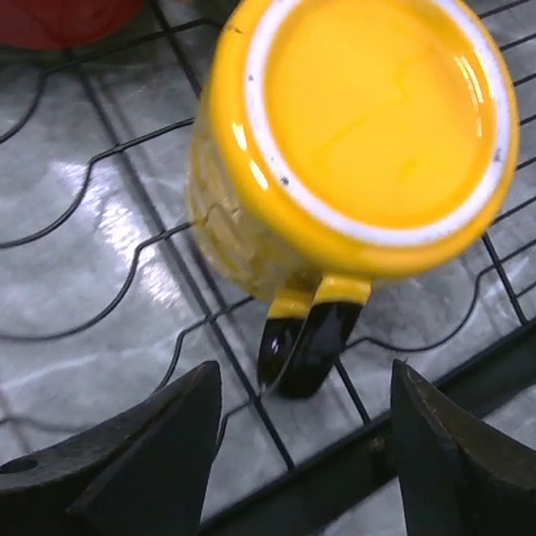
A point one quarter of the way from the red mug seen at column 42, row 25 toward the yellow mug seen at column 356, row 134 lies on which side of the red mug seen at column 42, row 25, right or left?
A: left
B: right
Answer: B
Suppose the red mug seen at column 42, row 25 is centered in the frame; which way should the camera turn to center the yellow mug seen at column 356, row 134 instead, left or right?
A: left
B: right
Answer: B
